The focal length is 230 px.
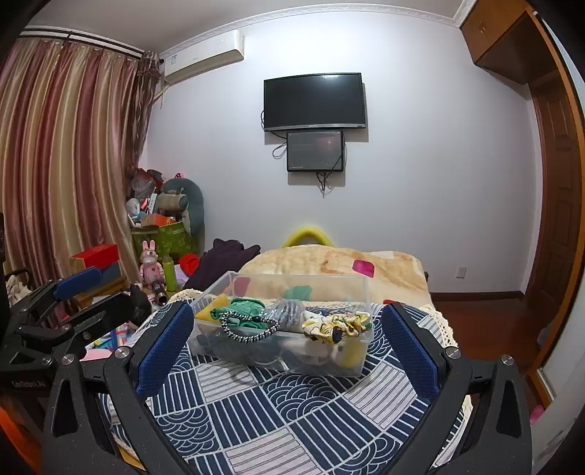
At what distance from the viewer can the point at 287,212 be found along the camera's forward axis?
1663mm

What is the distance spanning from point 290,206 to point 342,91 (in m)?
0.930

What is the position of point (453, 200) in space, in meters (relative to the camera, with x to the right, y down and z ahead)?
(1.224, -0.307, 1.296)

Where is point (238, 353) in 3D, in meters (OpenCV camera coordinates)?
(-0.062, 0.146, 0.270)

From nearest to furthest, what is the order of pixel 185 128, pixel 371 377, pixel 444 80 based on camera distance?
pixel 371 377 < pixel 444 80 < pixel 185 128

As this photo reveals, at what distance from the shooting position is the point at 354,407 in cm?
19.3

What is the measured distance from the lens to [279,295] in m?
0.407

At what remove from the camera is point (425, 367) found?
63 millimetres

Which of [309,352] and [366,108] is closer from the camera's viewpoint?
[309,352]

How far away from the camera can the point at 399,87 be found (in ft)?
3.909

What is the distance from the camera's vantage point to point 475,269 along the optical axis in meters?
1.351

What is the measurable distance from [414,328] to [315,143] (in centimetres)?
151.3

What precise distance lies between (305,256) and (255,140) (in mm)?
1133

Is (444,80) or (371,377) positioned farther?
(444,80)

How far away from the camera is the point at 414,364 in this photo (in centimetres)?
7.2

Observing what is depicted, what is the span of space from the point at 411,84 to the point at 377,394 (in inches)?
71.91

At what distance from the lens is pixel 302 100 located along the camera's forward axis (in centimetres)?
135.3

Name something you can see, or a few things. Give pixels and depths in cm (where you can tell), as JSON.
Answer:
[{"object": "green bin", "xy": [164, 240], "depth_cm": 148.2}, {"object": "yellow floral scrunchie", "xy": [335, 323], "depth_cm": 21.9}, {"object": "clear plastic box", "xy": [329, 365]}]
